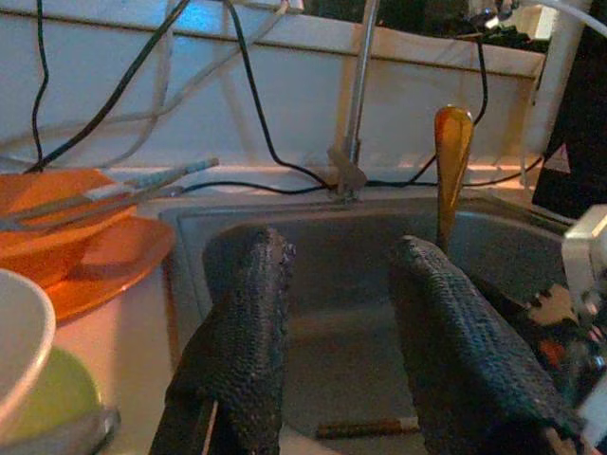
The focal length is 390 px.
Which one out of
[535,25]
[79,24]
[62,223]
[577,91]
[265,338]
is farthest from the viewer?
[535,25]

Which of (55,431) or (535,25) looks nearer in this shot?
(55,431)

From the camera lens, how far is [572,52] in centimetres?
52.6

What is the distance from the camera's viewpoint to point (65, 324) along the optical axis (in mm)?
256

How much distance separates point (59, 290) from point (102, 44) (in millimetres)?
292

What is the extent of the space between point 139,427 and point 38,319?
0.080 metres

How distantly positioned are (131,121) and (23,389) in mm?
419

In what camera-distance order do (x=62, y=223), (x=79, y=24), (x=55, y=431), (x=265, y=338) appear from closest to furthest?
(x=265, y=338) → (x=55, y=431) → (x=62, y=223) → (x=79, y=24)

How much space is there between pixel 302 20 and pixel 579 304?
45.1 cm

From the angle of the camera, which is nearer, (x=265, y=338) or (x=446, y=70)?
(x=265, y=338)

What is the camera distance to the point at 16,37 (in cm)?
38.8

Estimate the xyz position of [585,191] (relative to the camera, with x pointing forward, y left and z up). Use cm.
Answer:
(53.4, -39.6, 5.9)

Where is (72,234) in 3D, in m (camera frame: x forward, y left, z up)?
(0.239, 0.147, -0.002)

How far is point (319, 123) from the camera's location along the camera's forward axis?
0.569m

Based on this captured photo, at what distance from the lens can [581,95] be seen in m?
0.522

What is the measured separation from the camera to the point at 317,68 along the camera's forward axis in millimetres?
534

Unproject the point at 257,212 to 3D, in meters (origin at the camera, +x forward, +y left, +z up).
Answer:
(0.488, 0.062, 0.024)

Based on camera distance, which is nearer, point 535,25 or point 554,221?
point 554,221

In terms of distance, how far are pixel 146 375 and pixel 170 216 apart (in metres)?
0.251

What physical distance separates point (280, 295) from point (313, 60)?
515mm

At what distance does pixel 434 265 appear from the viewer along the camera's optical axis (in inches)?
3.18

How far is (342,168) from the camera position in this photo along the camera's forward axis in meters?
0.515

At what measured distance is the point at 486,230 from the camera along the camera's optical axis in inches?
22.59
